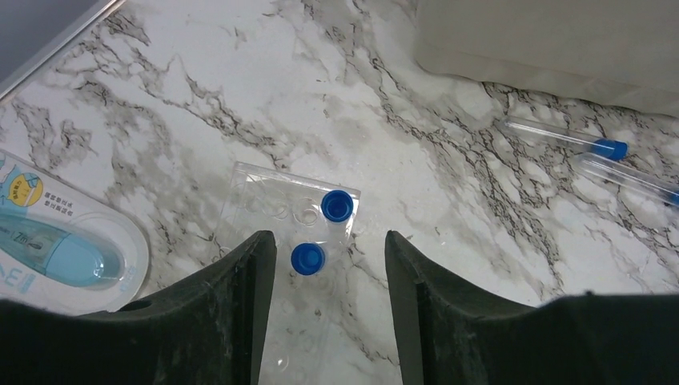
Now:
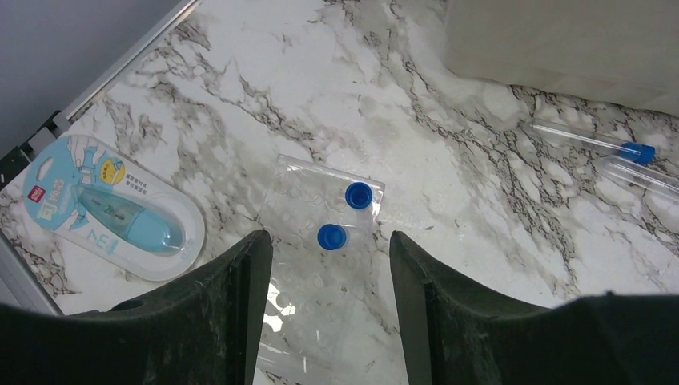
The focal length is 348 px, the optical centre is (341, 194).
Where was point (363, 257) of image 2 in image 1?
[338, 275]
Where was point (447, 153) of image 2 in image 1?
[422, 155]
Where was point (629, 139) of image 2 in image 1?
[601, 136]
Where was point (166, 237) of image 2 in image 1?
[99, 267]
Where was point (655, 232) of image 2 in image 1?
[632, 228]
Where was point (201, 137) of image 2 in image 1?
[141, 145]
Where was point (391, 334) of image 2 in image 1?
[374, 360]
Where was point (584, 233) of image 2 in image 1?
[565, 233]
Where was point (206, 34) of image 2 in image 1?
[143, 27]
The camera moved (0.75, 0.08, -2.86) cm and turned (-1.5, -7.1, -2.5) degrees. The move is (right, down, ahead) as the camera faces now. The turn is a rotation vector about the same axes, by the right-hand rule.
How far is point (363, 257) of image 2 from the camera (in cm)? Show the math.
In image 1: (338, 275)
Lens distortion: small
Without the rotation = (338, 275) rotated by (1.5, 7.1, 2.5) degrees = (378, 267)
Shift in x = 378 - 363 = 15 px
Pixels from centre = 378 - 341 = 37 px
Depth = (focal length × move right - pixels from centre × move ahead) / shift = (348 × 0.75 - 37 × (-2.86)) / 15 = (261 - (-105.82)) / 15 = 366.82 / 15 = 24.5 cm
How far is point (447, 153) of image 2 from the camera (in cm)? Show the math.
In image 1: (422, 155)
Lens distortion: small
Without the rotation = (422, 155) rotated by (1.5, 7.1, 2.5) degrees = (471, 149)
Shift in x = 471 - 447 = 24 px
Pixels from centre = 471 - 341 = 130 px
Depth = (focal length × move right - pixels from centre × move ahead) / shift = (348 × 0.75 - 130 × (-2.86)) / 24 = (261 - (-371.8)) / 24 = 632.8 / 24 = 26.4 cm
